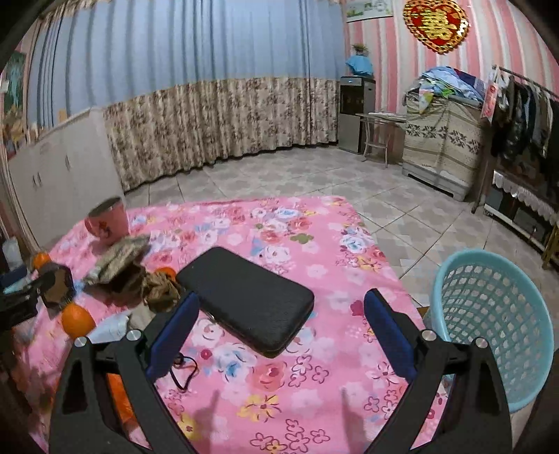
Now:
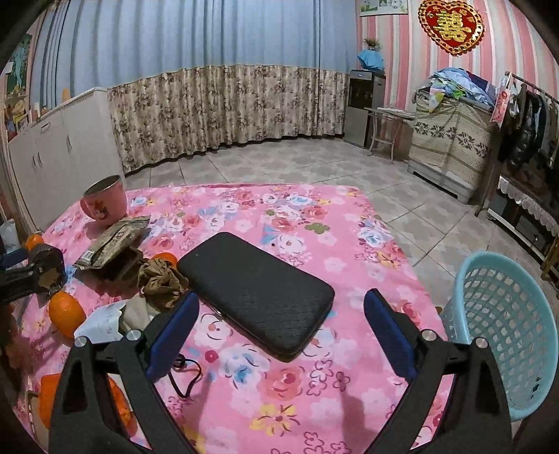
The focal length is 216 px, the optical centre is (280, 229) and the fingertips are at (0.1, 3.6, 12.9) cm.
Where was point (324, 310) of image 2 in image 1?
[304, 312]
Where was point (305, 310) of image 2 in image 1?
[288, 312]
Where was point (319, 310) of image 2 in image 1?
[300, 312]
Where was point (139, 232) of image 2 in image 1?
[140, 249]
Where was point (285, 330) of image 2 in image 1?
[270, 330]
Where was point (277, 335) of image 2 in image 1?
[263, 335]
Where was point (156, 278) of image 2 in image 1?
[157, 288]
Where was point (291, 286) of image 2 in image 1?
[275, 292]
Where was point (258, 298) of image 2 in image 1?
[246, 303]
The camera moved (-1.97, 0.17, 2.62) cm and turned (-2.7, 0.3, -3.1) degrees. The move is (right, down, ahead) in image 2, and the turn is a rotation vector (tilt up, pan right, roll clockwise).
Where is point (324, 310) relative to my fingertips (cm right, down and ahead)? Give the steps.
Match in image 1: (304, 312)
Lens distortion: small
Corrected for the turn = (304, 312) rotated by (2.7, -0.3, 3.1) degrees = (298, 302)
Disparity in x = 298 − 324 = -26 px
Pixels from centre = 298 − 280 = 18 px
Depth = (focal length × move right − pixels from centre × move ahead) ÷ disparity = (216 × (-1.97) − 18 × 2.62) ÷ (-26) = (-425.52 − 47.16) ÷ (-26) = -472.68 ÷ (-26) = 18.2 cm
Right of the camera ≈ 3.9 cm
Down from the camera ≈ 7.3 cm
Offset = (right, down, depth) − fingertips = (3.9, 7.3, 18.2) − (0.1, 3.6, 12.9) = (3.8, 3.7, 5.3) cm
Would the fingertips close on that exact spot? no
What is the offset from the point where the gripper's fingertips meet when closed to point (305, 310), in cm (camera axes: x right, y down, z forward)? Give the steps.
Match in image 1: (288, 312)
Lens distortion: too large to triangulate
Estimated depth ≈ 17.2 cm
Right of the camera ≈ 2.1 cm
Down from the camera ≈ 6.8 cm
Offset = (right, down, depth) − fingertips = (2.1, 6.8, 17.2) − (0.1, 3.6, 12.9) = (2.0, 3.2, 4.3) cm
Would the fingertips close on that exact spot? no
